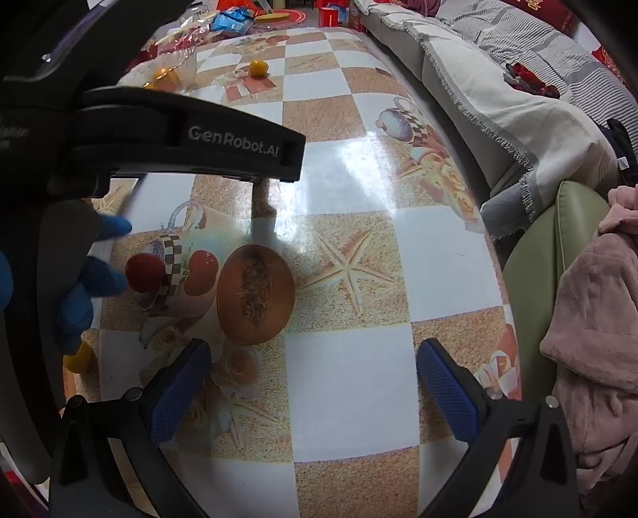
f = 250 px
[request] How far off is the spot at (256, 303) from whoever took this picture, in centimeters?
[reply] About 11.9 centimeters from the camera.
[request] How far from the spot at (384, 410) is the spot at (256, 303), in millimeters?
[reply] Just about 80 millimeters.
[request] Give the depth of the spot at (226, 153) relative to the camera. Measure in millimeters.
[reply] The depth is 68 millimeters.
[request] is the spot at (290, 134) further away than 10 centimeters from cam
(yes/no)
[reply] no
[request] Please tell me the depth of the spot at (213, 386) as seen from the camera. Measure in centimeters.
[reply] Around 10.5 centimeters.
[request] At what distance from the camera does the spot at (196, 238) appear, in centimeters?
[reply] About 13.3 centimeters.
